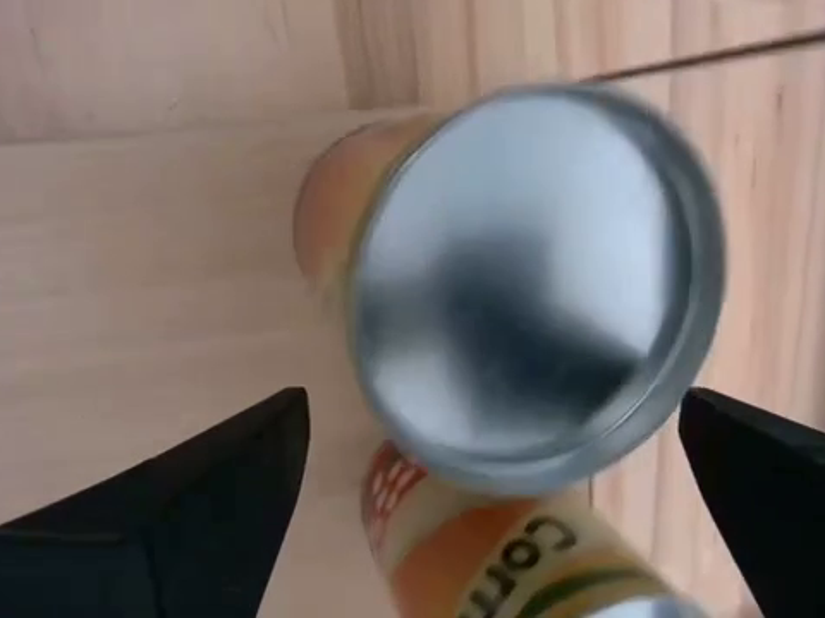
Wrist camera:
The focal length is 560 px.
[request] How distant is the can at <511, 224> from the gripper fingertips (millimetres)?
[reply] Approximately 39 mm
